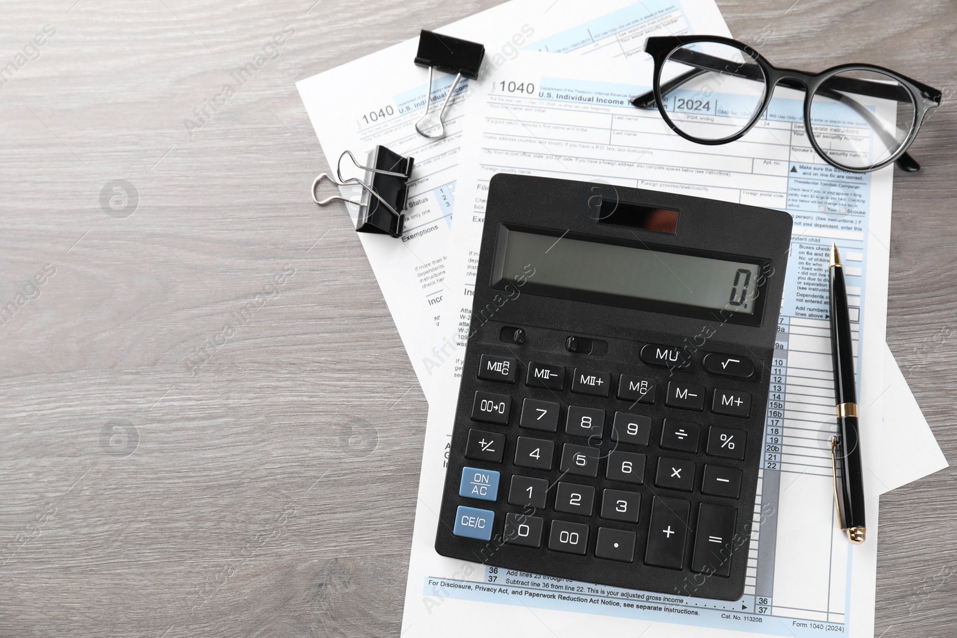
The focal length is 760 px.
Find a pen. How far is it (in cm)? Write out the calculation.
Position in the image: (846, 413)
Opposite edges: (832, 244), (855, 542)
Apparent size = √((855 - 832)² + (542 - 244)²) = 299 px
Physical size ≈ 14.1 cm
Depth = focal length × physical size / apparent size = 760 × 14.1 / 299 = 35.8 cm
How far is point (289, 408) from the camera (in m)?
0.376
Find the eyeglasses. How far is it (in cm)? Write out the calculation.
Position in the image: (749, 81)
Opposite edges: (655, 76), (919, 124)
Apparent size = √((919 - 655)² + (124 - 76)²) = 268 px
Physical size ≈ 13.8 cm
Depth = focal length × physical size / apparent size = 760 × 13.8 / 268 = 39.1 cm
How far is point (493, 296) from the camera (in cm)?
34.3
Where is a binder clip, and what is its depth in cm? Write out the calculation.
Position in the image: (448, 63)
Opposite edges: (429, 137), (454, 37)
Apparent size = √((454 - 429)² + (137 - 37)²) = 103 px
Physical size ≈ 5.3 cm
Depth = focal length × physical size / apparent size = 760 × 5.3 / 103 = 39.1 cm
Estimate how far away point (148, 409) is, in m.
0.381
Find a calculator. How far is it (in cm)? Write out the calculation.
Position in the image: (613, 385)
Opposite edges: (588, 580), (642, 191)
Apparent size = √((642 - 588)² + (580 - 191)²) = 393 px
Physical size ≈ 17.4 cm
Depth = focal length × physical size / apparent size = 760 × 17.4 / 393 = 33.6 cm
